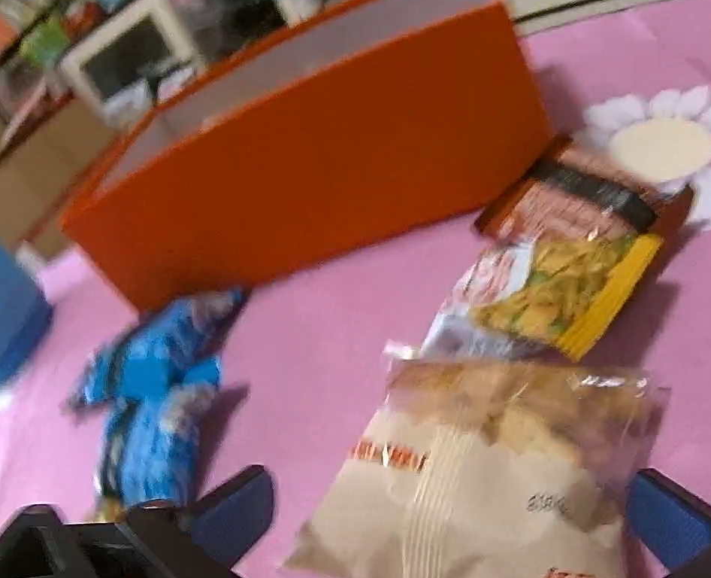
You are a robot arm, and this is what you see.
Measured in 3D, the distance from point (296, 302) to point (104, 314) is 232mm.
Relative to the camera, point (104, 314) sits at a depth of 449mm.
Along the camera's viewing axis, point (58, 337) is 477mm out.
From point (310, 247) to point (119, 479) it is 160mm.
